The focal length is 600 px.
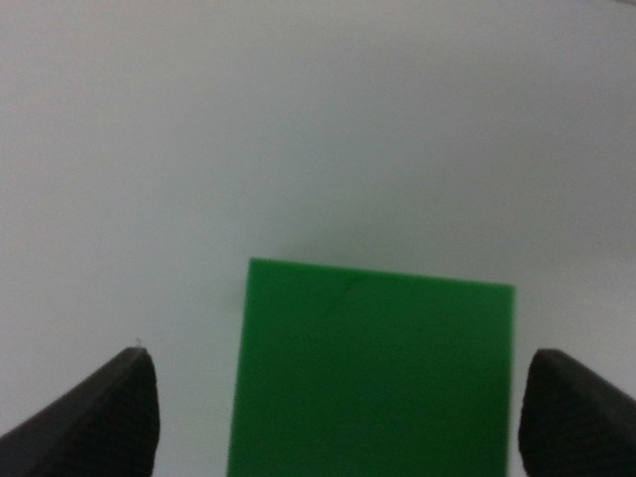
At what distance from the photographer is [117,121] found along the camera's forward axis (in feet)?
0.500

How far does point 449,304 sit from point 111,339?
8.2 cm

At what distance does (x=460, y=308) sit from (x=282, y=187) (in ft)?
0.192

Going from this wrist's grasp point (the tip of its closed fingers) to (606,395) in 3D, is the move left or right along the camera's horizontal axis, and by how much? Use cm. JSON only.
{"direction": "right", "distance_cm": 4.1}

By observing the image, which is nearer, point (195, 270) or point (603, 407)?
point (603, 407)

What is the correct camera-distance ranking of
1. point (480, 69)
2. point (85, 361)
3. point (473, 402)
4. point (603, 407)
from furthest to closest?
point (480, 69), point (85, 361), point (473, 402), point (603, 407)

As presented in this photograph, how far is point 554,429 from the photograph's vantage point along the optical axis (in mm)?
106

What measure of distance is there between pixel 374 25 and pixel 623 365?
115 millimetres

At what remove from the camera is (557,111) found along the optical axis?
0.171 meters

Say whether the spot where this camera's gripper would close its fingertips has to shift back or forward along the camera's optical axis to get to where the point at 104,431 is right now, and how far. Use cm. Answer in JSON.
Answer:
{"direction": "back", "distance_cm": 2.7}

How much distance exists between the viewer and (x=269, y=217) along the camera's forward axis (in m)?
0.156

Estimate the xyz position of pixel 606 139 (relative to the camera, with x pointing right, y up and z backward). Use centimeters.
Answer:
(8.2, 2.8, -17.2)

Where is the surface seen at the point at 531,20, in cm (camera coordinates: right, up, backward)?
(6.0, 6.1, -17.0)

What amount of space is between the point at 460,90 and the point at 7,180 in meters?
0.120

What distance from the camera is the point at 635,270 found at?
169 millimetres

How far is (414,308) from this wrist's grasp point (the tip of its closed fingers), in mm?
23

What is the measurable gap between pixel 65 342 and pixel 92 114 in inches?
2.25

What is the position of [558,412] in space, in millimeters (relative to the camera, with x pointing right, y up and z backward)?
(41, -30, -104)

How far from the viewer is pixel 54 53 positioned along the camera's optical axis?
0.498 ft

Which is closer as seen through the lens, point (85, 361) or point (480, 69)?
point (85, 361)

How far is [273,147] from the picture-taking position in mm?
158

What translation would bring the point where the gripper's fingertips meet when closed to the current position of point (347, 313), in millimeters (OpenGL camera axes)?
(2, 16, -1)

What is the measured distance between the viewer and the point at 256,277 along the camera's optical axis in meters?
0.119

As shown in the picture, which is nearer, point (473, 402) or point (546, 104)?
point (473, 402)

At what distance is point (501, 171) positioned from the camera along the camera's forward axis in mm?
167

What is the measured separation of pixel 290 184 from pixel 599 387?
88 mm

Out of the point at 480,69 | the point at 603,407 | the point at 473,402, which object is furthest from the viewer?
the point at 480,69
